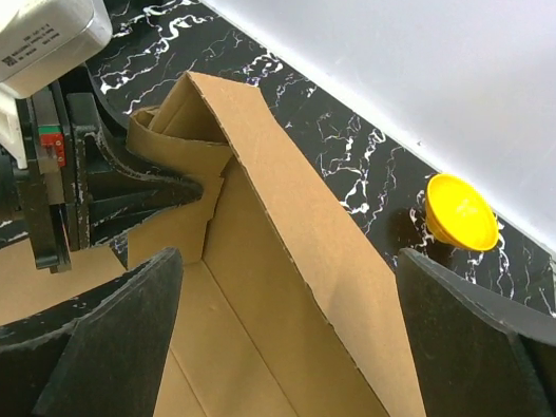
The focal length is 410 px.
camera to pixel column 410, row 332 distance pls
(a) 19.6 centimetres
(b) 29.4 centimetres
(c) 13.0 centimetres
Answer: c
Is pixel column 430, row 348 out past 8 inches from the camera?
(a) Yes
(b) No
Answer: b
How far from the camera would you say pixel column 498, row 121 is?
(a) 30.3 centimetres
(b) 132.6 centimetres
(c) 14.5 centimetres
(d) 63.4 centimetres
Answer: d
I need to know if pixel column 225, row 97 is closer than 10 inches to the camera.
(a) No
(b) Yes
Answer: b
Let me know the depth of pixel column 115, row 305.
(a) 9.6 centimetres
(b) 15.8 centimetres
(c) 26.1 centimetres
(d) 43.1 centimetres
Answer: a
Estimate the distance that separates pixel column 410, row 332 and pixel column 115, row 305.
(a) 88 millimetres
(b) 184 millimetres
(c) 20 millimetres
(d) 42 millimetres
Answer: a
